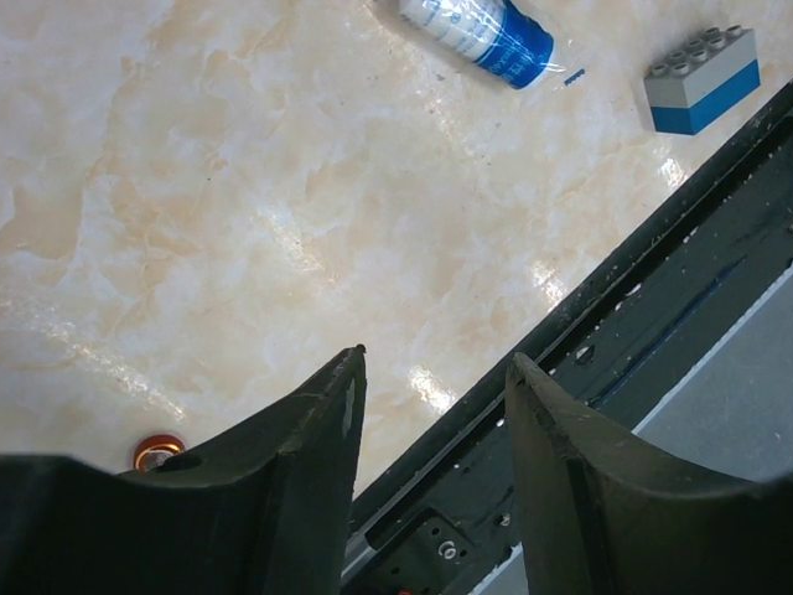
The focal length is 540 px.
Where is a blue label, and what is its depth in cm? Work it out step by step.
Location: (516, 58)
Endpoints: (496, 34), (547, 66)
Size in pixels = √((547 - 496)² + (66 - 34)²) = 60 px
True size ≈ 3.2 cm
Distance from the camera = focal length · true size / size in pixels = 540 · 3.2 / 60 = 28.8 cm
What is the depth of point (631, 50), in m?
0.336
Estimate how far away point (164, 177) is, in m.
0.247
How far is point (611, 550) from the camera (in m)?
0.060
